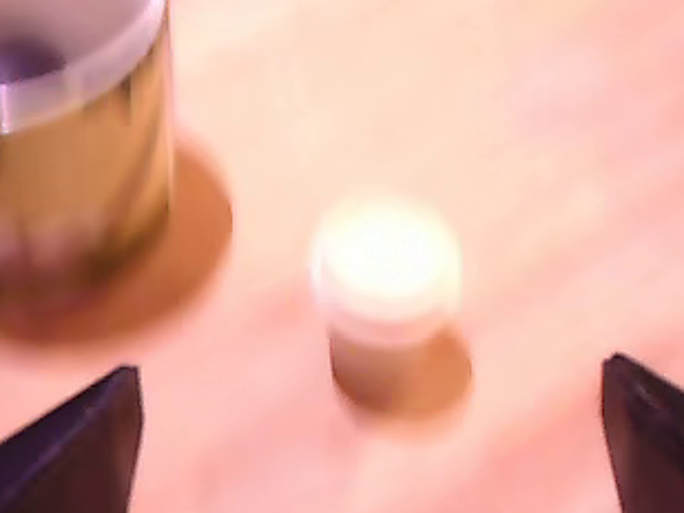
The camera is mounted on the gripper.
<question>Give the 3D distance separating point (550, 392) and point (618, 178). A rough figure will do. Say it as you would aloud.</question>
<answer>Eight centimetres</answer>
<question>Give the 3D distance separating point (222, 443) and point (266, 215). A rough figure will do. Say it as you would aloud.</question>
<answer>Seven centimetres</answer>
<question>Give the 3D distance separating point (304, 237) and point (40, 441). A rough figure will do. Say it as you would aloud.</question>
<answer>Nineteen centimetres</answer>
<question>So how far away from us is point (618, 178) in this picture? A rough figure will do. Say it as you would aloud.</question>
<answer>Thirty-one centimetres</answer>
<question>Camera distance of point (222, 443)? A rough figure will do. Say it as you would aloud.</question>
<answer>Twenty-five centimetres</answer>
<question>Between point (40, 441) and point (266, 215), which is nearer the lens?</question>
<answer>Point (40, 441)</answer>
<question>Camera-to-point (304, 237) range? A rough figure will do. Say it as you would aloud.</question>
<answer>Twenty-nine centimetres</answer>
<question>So how far away from us is point (550, 392) in this picture? A rough figure will do. Say it as you would aloud.</question>
<answer>Twenty-seven centimetres</answer>
